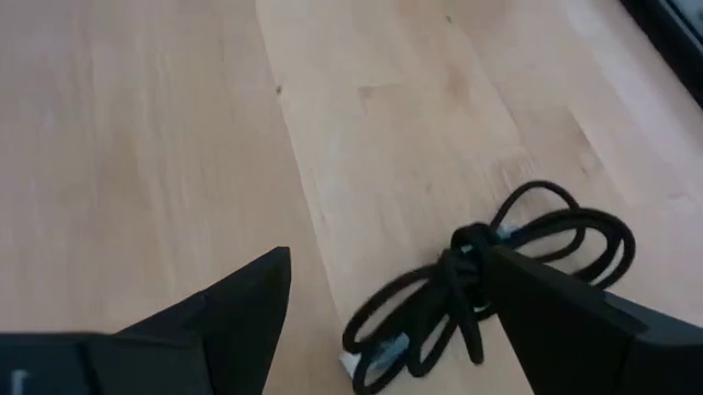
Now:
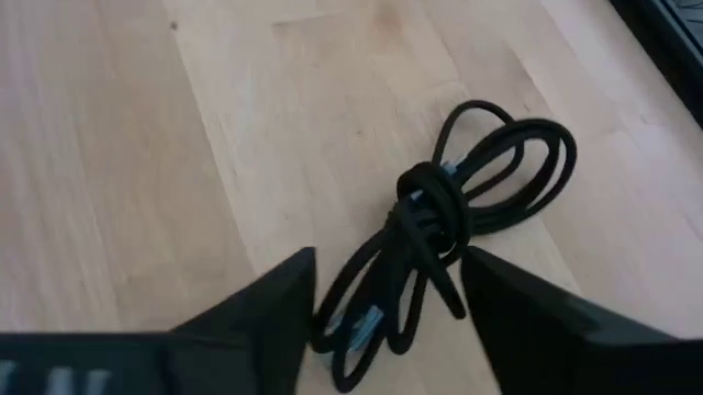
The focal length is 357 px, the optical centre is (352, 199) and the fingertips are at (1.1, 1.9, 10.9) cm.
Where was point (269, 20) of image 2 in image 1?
[356, 85]
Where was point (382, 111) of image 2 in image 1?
[450, 168]
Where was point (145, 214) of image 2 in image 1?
[250, 247]
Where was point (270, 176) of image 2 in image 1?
[352, 222]
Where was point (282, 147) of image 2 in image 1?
[363, 197]
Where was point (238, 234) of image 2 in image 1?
[324, 271]
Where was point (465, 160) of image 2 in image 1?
[520, 230]
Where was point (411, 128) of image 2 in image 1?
[475, 186]
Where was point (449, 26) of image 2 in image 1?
[514, 94]
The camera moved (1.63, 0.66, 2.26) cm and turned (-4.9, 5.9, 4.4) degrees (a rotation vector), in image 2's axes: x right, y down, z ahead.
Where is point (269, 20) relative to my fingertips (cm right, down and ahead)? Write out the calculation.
Match in image 1: (356, 85)
Lens distortion: small
With the camera's turn undone = (356, 85) rotated by (4.9, -5.9, -4.4) degrees = (308, 51)
Disparity in x = 308 − 269 = 39 px
Pixels from centre = 308 − 352 = -44 px
Depth = (focal length × move right − pixels from centre × move ahead) ÷ disparity = (357 × 1.63 − (-44) × 2.26) ÷ 39 = (581.91 − (-99.44)) ÷ 39 = 681.35 ÷ 39 = 17.5 cm
Right of the camera = (x − centre x) × depth ÷ focal length = (269 − 352) × 17.5 ÷ 357 = -4.1 cm
Down from the camera = (y − centre y) × depth ÷ focal length = (20 − 199) × 17.5 ÷ 357 = -8.8 cm
From the fingertips = (right, down, depth) − fingertips = (-4.1, -8.8, 17.5) − (1.1, 1.9, 10.9) = (-5.2, -10.7, 6.6) cm
Between the fingers? no
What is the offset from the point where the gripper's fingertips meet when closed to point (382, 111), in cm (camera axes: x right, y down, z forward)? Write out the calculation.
Match in image 1: (450, 168)
Lens distortion: small
With the camera's turn undone = (450, 168) rotated by (4.9, -5.9, -4.4) degrees = (409, 132)
Disparity in x = 409 − 382 = 27 px
Pixels from centre = 409 − 352 = 57 px
Depth = (focal length × move right − pixels from centre × move ahead) ÷ disparity = (357 × 1.63 − 57 × 2.26) ÷ 27 = (581.91 − 128.82) ÷ 27 = 453.09 ÷ 27 = 16.8 cm
Right of the camera = (x − centre x) × depth ÷ focal length = (382 − 352) × 16.8 ÷ 357 = 1.4 cm
Down from the camera = (y − centre y) × depth ÷ focal length = (111 − 199) × 16.8 ÷ 357 = -4.1 cm
From the fingertips = (right, down, depth) − fingertips = (1.4, -4.1, 16.8) − (1.1, 1.9, 10.9) = (0.3, -6.0, 5.9) cm
Between the fingers? no
